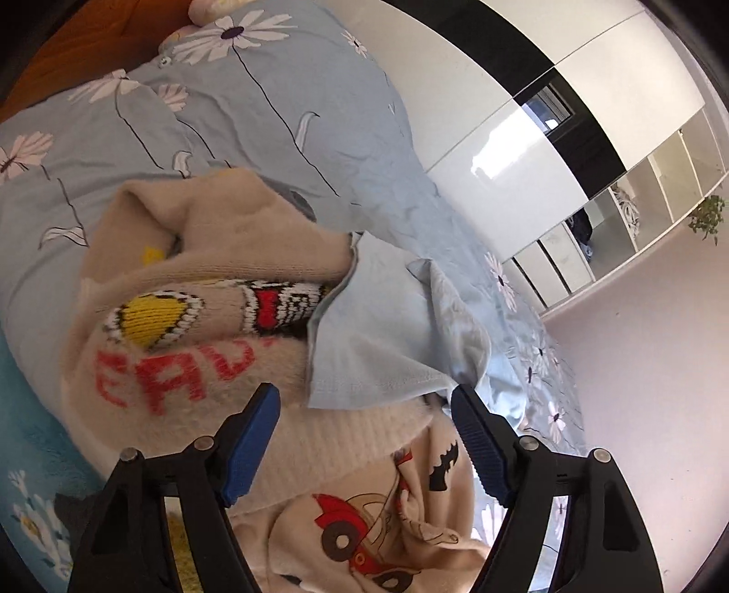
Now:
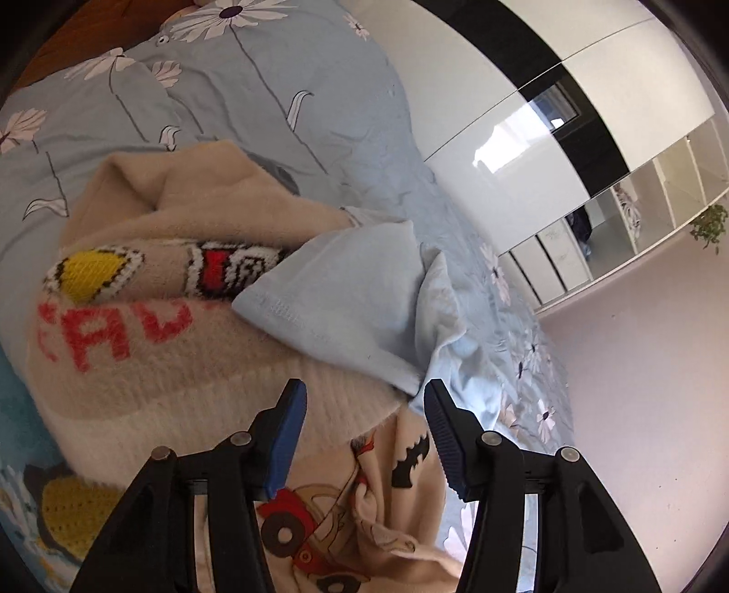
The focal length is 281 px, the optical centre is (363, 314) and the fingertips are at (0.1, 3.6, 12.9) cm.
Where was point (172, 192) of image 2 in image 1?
[197, 223]
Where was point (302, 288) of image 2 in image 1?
[346, 321]
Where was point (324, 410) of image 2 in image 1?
[372, 428]
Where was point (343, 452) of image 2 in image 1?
[387, 463]
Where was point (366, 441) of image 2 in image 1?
[406, 452]
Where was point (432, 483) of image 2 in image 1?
[463, 484]
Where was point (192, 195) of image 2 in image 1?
[217, 225]
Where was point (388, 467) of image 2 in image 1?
[426, 472]
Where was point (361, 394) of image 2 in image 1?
[401, 412]
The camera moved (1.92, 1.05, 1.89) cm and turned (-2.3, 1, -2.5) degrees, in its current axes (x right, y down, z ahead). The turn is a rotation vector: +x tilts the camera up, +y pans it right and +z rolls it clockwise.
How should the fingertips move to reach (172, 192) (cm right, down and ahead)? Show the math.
Same point in image 1: (197, 223)
Lens distortion: too large to triangulate
Estimated depth ≈ 20.1 cm
Right of the camera ≈ -17.9 cm
Down from the camera ≈ -11.4 cm
Offset = (right, down, depth) − fingertips = (-17.9, -11.4, 20.1) − (0.1, 3.6, 12.9) = (-18.0, -15.0, 7.2) cm
Between the fingers? no
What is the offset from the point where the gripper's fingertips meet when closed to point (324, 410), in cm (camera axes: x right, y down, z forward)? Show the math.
Same point in image 1: (372, 428)
Lens distortion: too large to triangulate
Estimated depth ≈ 13.9 cm
Right of the camera ≈ -2.0 cm
Down from the camera ≈ 5.0 cm
Offset = (right, down, depth) − fingertips = (-2.0, 5.0, 13.9) − (0.1, 3.6, 12.9) = (-2.1, 1.4, 1.0) cm
Between the fingers? maybe
